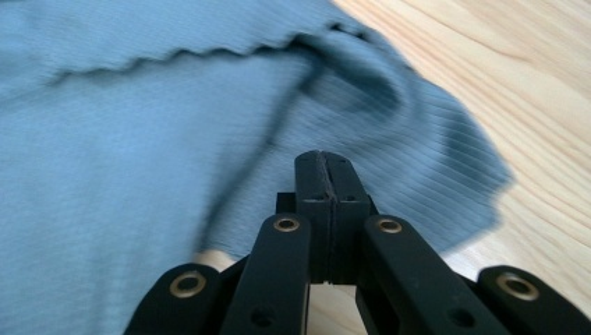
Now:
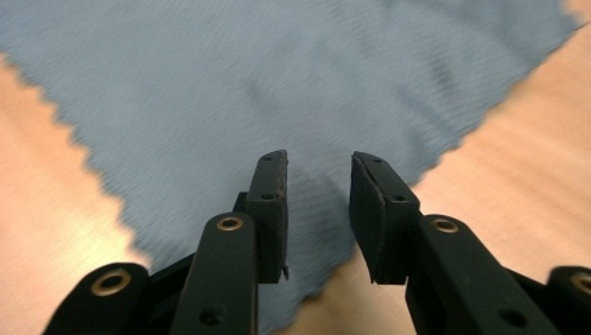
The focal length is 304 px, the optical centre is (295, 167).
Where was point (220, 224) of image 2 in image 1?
on the gripper
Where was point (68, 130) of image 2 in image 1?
out of view
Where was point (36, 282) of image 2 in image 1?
out of view
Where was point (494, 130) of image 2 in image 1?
out of view
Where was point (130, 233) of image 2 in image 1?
out of view
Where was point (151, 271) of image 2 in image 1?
on the gripper
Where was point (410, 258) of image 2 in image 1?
on the gripper
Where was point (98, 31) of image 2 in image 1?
out of view
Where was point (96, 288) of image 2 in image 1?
on the gripper
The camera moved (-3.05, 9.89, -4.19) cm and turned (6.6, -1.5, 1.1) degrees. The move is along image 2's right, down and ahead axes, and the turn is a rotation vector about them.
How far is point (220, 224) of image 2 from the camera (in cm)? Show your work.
Match in image 1: it moves with the camera, so can't triangulate
Depth by eye: about 6.8 cm
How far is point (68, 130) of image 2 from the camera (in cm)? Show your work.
Match in image 1: out of view, so can't triangulate
Depth by eye: about 12.2 cm
